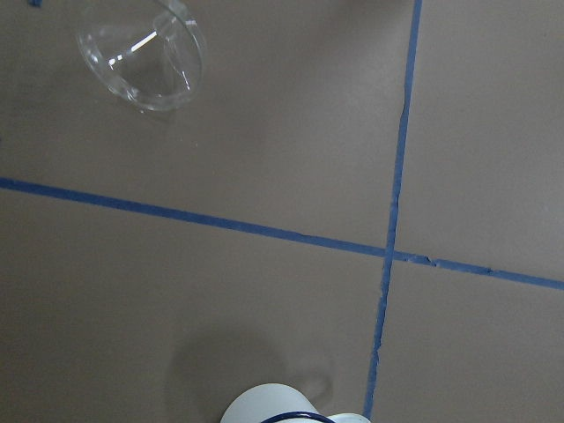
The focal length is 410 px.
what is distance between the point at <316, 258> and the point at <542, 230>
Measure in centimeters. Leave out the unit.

28.8

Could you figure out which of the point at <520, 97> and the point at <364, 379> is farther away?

point at <520, 97>

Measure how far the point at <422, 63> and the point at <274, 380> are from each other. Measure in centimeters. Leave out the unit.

39.0

